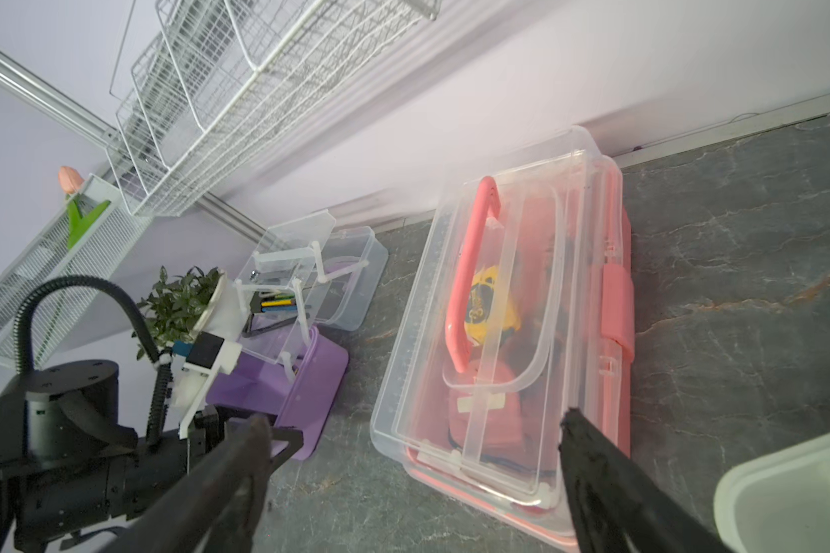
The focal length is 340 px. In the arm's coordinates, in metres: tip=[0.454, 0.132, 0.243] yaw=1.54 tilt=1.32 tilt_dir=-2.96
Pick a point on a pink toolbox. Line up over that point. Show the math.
Pink toolbox: at (562, 322)
Spot straight below the gripper: (634, 534)
Offset right in the picture ≈ 0.023 m, after correcting for the viewing angle (in raw pixels, the point is left of the landing spot)
Offset up in the picture ≈ 0.087 m
Picture right, in the arm's axes = (cos(yaw), sin(yaw)) = (cos(1.54), sin(1.54)) = (0.031, 1.000)
Picture up, in the arm's axes = (-sin(yaw), cos(yaw)) = (-1.000, 0.031)
Move = offset right × picture right + offset up × picture up = 0.023 × (0.031, 1.000) + 0.087 × (-1.000, 0.031) = (-0.086, 0.026) m
Goal = tip + move = (0.454, 0.132) + (-0.086, 0.026) = (0.368, 0.158) m
Length of the move = √((-0.086)² + 0.026²) = 0.090 m
Lined up before the move (within 0.02 m)? 0.090 ≥ 0.02, so no
